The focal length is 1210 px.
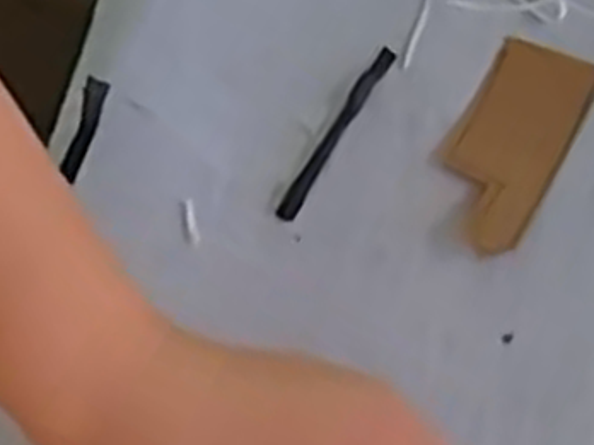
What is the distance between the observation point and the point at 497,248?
0.404 metres

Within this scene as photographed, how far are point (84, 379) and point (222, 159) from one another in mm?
151

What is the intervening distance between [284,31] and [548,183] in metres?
0.123

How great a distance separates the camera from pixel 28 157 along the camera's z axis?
0.329 meters

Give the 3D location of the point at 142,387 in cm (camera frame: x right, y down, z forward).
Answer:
(-3.7, 4.1, 31.2)

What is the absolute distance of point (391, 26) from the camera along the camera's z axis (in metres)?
0.453

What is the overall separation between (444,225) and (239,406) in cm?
12.5

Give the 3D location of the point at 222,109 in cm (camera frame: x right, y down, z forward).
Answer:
(-2.6, -4.1, 45.6)

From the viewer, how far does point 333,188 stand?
0.430 m

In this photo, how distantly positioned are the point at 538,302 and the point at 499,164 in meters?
0.054

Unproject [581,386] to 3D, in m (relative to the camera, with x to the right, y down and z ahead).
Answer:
(0.090, 0.053, 0.378)

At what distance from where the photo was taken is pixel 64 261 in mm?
320

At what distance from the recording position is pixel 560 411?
1.236 ft

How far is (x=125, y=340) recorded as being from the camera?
31.9 cm

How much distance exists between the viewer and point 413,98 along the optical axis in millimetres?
438

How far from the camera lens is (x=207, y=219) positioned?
0.436 m
